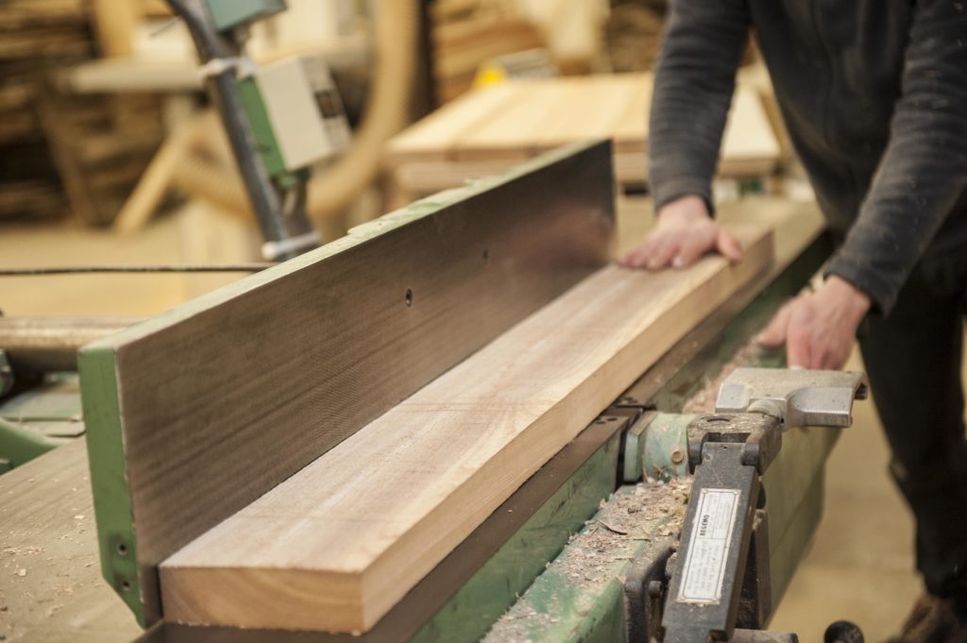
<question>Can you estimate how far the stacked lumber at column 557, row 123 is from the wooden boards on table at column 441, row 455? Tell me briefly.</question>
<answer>~2.59 m</answer>
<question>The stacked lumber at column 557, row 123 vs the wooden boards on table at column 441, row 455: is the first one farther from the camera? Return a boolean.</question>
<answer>true</answer>
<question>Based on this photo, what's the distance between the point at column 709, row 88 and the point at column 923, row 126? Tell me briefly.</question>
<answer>Just about 0.59 m.</answer>
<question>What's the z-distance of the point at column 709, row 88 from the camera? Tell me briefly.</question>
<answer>Looks like 3.35 m.</answer>
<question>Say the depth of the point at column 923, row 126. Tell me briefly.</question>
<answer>Close to 2.84 m.</answer>
